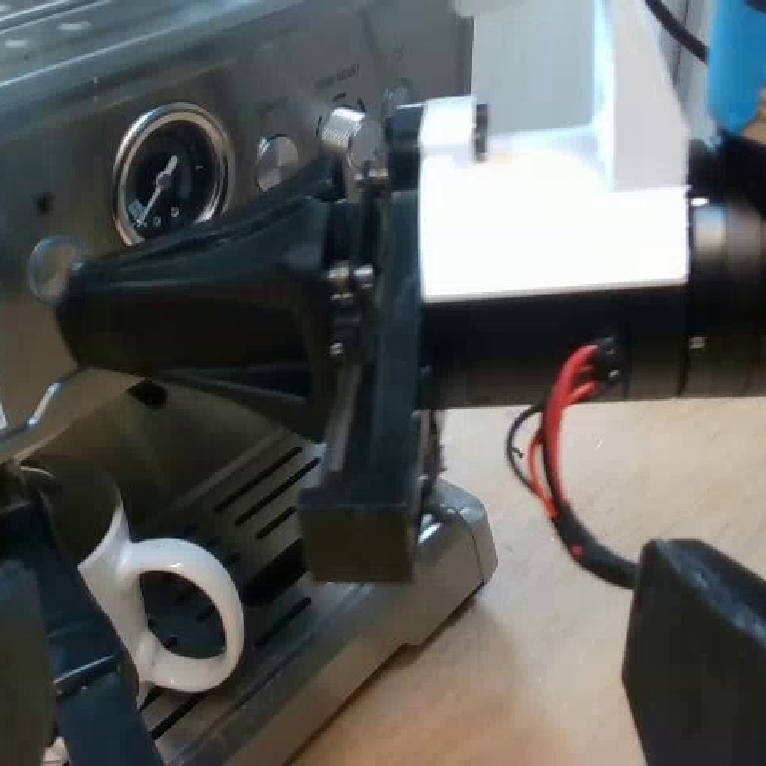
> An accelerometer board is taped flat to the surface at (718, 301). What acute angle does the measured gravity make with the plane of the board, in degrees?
Roughly 15 degrees
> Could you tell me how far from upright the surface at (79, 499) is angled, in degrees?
Roughly 79 degrees
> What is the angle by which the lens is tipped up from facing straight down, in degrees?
Roughly 55 degrees
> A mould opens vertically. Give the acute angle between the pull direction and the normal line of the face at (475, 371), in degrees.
Roughly 83 degrees
